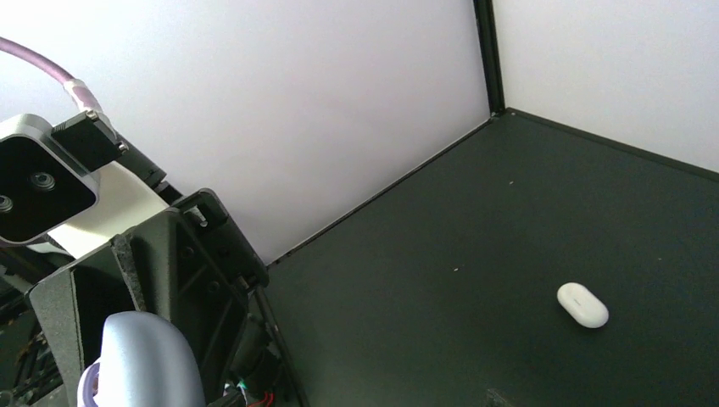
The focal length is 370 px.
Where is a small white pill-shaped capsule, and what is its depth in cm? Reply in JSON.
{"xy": [588, 309], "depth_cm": 47.0}
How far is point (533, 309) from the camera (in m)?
0.519
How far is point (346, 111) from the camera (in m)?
0.783
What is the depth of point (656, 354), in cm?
42.7
